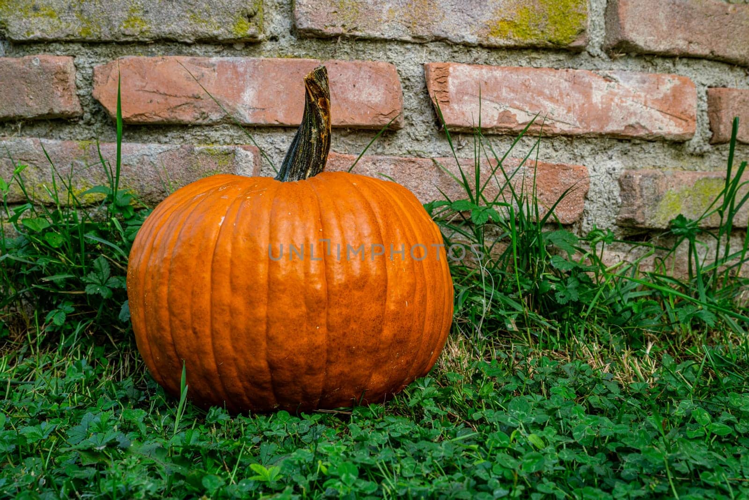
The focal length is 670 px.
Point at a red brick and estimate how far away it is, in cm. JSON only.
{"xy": [246, 90], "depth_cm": 60.6}
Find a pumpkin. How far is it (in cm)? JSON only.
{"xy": [289, 282], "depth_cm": 46.2}
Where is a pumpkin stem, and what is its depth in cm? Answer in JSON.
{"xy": [310, 132], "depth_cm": 53.1}
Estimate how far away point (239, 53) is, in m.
0.61
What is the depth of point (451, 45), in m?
0.63
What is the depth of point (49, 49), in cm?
60.3
